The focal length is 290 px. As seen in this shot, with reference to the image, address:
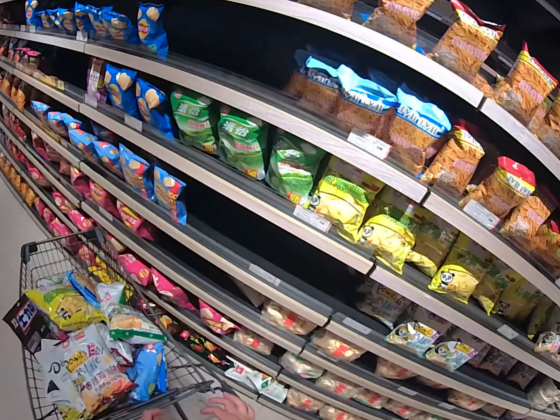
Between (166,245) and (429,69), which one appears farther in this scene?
(166,245)

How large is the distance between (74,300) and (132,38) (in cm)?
79.2

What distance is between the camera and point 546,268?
0.507 metres

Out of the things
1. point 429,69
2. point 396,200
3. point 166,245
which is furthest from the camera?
point 166,245

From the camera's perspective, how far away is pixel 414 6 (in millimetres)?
423

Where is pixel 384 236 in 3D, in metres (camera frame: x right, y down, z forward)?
(0.266, 0.067, 0.700)

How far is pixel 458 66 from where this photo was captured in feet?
1.514

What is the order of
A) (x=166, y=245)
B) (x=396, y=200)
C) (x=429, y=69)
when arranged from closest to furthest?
(x=429, y=69), (x=396, y=200), (x=166, y=245)

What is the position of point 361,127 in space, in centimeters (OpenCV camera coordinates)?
(17.5, -18.0, 59.3)

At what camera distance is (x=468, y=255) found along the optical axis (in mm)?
670

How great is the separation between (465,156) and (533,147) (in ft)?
0.564

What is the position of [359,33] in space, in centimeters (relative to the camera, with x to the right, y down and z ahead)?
(15.8, -35.7, 48.7)

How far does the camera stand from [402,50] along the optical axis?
0.471 metres

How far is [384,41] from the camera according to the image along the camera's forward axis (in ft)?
1.569

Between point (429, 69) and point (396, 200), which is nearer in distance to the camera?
point (429, 69)

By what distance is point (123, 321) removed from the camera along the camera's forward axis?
644 millimetres

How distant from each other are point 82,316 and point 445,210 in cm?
94.1

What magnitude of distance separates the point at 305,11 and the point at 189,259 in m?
0.944

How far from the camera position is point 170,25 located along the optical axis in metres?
1.351

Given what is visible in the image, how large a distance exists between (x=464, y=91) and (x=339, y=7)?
315 millimetres

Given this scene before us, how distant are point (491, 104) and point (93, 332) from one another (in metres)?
1.067

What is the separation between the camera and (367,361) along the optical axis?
96.9 centimetres
